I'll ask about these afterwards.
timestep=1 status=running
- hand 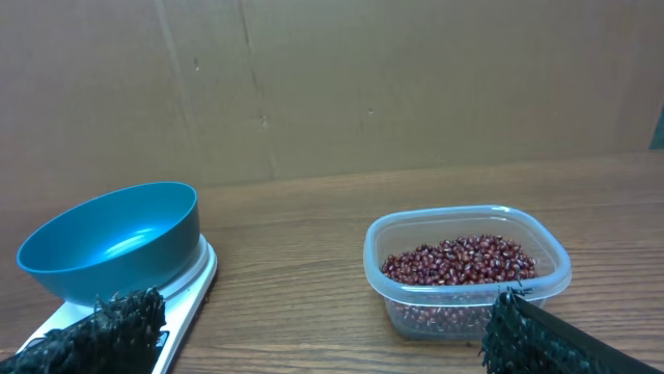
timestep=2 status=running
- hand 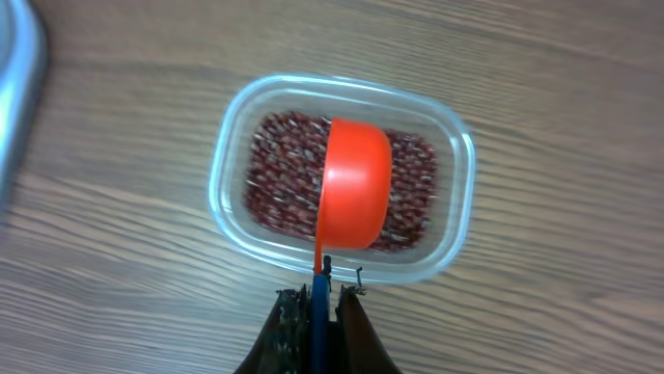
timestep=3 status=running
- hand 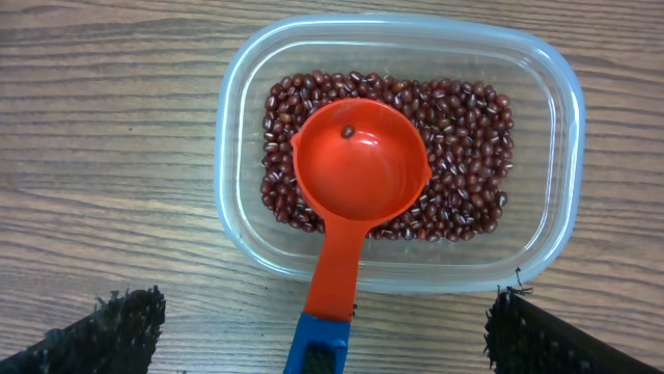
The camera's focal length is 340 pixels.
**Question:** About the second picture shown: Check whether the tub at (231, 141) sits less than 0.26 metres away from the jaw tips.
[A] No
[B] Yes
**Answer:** [B] Yes

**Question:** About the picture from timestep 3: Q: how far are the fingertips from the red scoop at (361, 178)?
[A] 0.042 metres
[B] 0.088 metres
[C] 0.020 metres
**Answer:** [B] 0.088 metres

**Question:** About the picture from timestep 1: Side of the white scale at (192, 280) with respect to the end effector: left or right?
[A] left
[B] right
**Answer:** [A] left

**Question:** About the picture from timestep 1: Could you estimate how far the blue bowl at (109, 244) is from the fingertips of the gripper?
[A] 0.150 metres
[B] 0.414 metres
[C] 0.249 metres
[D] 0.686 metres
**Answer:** [B] 0.414 metres

